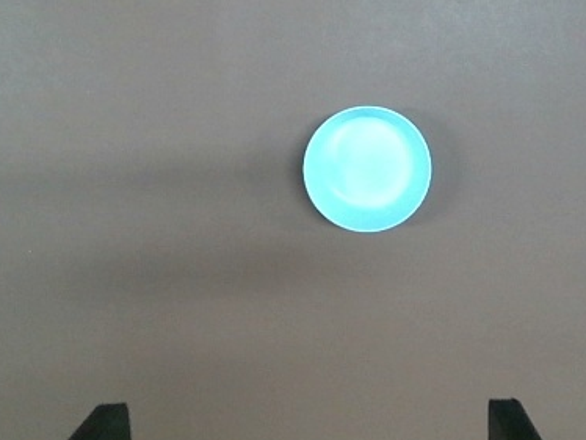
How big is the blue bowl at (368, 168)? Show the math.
Physical size ≈ 12.4 cm
Opposite edges: (303, 169), (431, 169)
Apparent size = 431 - 303 = 128 px
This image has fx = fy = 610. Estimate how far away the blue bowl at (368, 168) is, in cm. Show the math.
Depth = focal length × physical size / apparent size = 610 × 12.4 / 128 = 59.1 cm
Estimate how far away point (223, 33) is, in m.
0.591
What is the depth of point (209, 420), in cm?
67.0
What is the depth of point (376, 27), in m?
0.588
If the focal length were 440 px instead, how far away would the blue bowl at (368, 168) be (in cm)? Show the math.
Depth = focal length × physical size / apparent size = 440 × 12.4 / 128 = 42.6 cm
